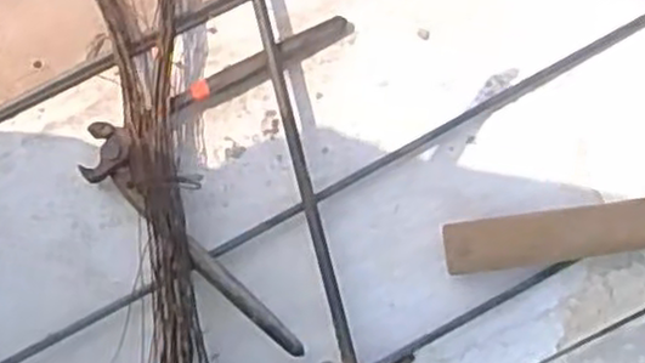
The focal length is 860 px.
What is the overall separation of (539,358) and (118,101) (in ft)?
1.199

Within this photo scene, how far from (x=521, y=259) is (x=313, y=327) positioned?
15.4 centimetres

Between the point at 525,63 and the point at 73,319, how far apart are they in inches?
15.13

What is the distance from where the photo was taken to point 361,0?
661mm

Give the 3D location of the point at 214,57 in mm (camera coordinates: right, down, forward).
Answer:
(-83, -96, 656)

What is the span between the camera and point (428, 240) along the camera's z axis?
0.633 meters

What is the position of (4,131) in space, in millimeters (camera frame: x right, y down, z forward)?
(-241, -38, 652)

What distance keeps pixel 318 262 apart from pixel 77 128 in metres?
0.211

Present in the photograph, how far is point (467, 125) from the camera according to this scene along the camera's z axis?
641 millimetres

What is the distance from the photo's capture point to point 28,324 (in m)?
0.633

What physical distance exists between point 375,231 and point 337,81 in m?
0.117

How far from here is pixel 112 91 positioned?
2.145ft

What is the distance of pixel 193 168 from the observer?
0.644 m

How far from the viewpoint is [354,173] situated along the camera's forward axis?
0.645 meters

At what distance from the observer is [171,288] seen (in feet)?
2.006

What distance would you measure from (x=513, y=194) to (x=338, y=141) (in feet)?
0.446

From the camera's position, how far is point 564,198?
24.77 inches

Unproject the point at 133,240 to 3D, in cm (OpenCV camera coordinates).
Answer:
(-13.8, 4.3, 63.4)
